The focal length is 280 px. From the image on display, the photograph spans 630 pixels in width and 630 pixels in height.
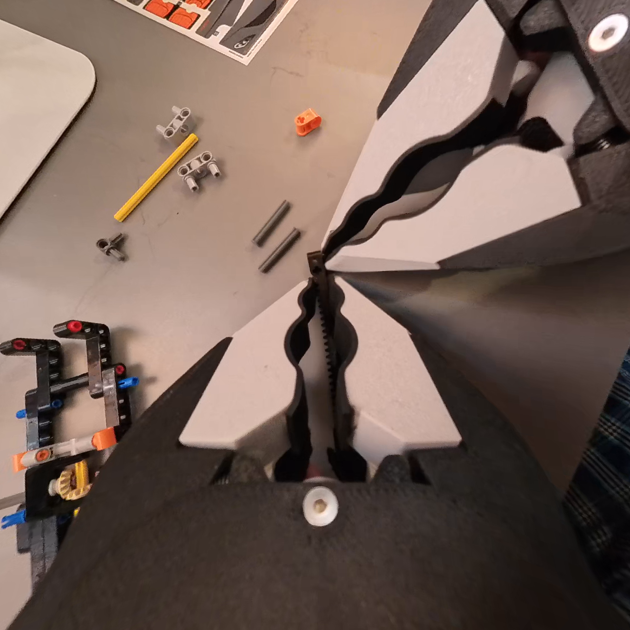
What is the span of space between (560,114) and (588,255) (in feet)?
0.145

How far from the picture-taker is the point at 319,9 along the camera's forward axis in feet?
0.610

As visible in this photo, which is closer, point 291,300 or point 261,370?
point 261,370

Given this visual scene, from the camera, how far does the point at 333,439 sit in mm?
140

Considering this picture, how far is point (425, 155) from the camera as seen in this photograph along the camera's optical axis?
0.102 metres

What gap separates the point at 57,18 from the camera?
0.717 ft

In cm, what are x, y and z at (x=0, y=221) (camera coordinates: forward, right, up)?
(19.2, -20.9, 6.2)

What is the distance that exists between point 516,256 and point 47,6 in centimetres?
37.6

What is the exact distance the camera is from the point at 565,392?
129 mm

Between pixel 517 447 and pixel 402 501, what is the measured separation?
0.103 ft

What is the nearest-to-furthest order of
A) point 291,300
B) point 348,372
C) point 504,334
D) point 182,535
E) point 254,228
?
point 182,535, point 348,372, point 291,300, point 504,334, point 254,228

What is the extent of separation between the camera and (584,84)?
0.075m

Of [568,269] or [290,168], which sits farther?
[290,168]

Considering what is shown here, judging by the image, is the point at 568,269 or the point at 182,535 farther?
the point at 568,269

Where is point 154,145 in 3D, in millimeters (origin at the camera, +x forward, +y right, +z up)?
(186, -105, 111)

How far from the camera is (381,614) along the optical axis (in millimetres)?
39

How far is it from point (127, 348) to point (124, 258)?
0.182 feet

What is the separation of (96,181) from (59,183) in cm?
2.7

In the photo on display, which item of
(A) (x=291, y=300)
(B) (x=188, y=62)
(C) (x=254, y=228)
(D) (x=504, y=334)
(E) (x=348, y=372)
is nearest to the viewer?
(E) (x=348, y=372)

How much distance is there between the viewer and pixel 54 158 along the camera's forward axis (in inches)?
7.69

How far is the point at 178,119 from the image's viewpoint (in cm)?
17.9

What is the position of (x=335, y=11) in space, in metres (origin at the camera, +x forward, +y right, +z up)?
(0.184, 0.014, 0.202)

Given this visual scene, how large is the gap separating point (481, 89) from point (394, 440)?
99 millimetres
